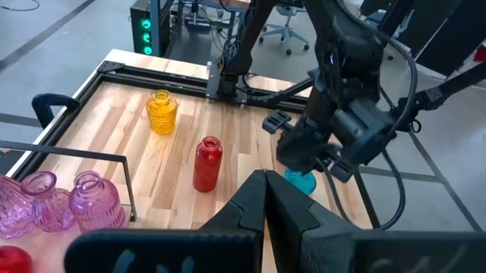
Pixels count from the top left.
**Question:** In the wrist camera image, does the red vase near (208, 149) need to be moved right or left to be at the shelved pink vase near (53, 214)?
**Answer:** left

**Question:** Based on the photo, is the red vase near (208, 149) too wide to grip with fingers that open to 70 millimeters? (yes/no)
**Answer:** no

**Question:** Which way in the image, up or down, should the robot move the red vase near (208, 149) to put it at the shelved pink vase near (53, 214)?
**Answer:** down

